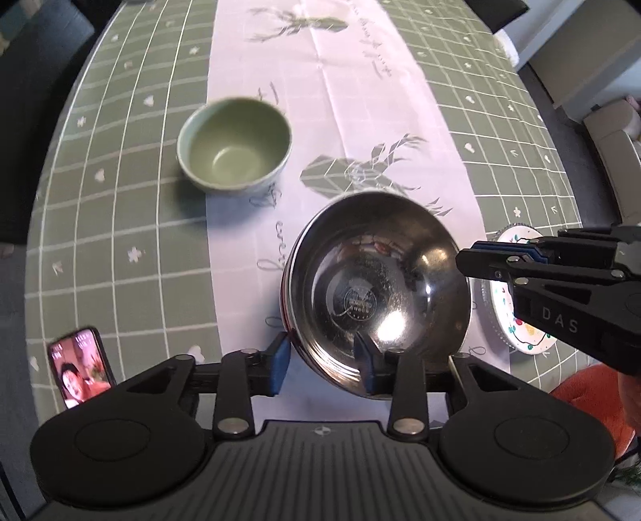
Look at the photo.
camera range to the spot at (205, 135):
244 mm.
depth to the spot at (393, 154):
313 mm.
closest to lens, the spot at (498, 52) or the spot at (206, 408):
The spot at (206, 408).
farther from viewpoint the spot at (397, 212) vs the spot at (209, 359):
The spot at (209, 359).
distance from the spot at (205, 135) to the spot at (81, 389):
270 mm.
the spot at (81, 389) z-depth:
196 mm.
real distance the spot at (498, 52) to the spot at (393, 154):
478 mm.
